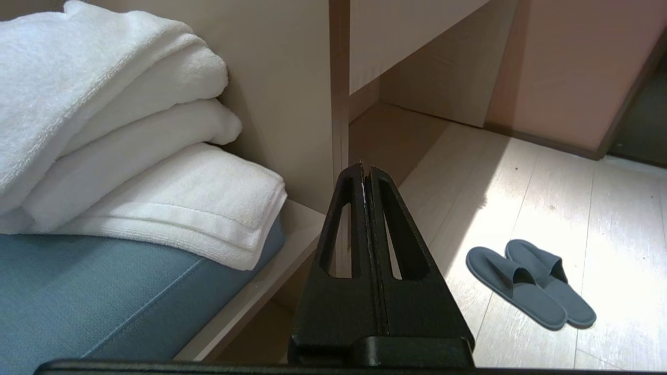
Query: What's the depth to the slippers near [529, 287]? Report lengths in metres.
Result: 0.866 m
Query: How far away does the blue-cushioned bench near [105, 297] sit from the point where this was shot? Report lengths in metres.
Result: 0.283 m
Query: How much distance separates the camera from the point at [600, 104]? Report lengths in metres.
Result: 1.234 m
Query: Check whether the distance from the camera to the point at [358, 60] is below 0.2 m. Write 1 for yes and 0 for no.
Result: 0
Query: Estimate how far from the lens the point at [536, 19] is. Report lengths in metres.
Result: 1.198 m
Query: closer one? the point at [405, 108] / the point at [268, 82]
Result: the point at [268, 82]
